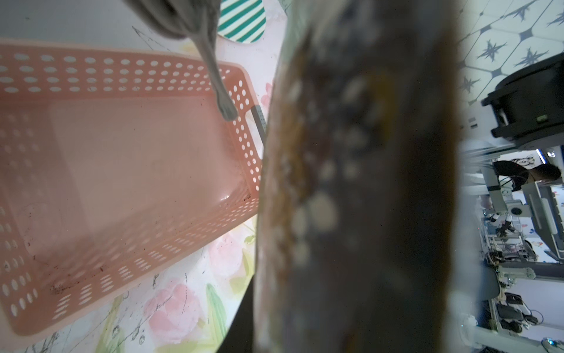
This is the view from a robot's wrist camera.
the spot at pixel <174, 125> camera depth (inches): 11.9
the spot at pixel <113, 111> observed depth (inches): 10.1
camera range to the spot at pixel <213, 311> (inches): 11.3
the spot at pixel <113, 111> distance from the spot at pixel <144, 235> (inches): 6.1
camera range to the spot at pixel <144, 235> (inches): 9.9
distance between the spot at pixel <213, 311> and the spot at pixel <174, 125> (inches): 10.4
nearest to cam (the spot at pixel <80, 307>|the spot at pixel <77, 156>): spot at pixel <80, 307>
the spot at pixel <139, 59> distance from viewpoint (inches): 8.8
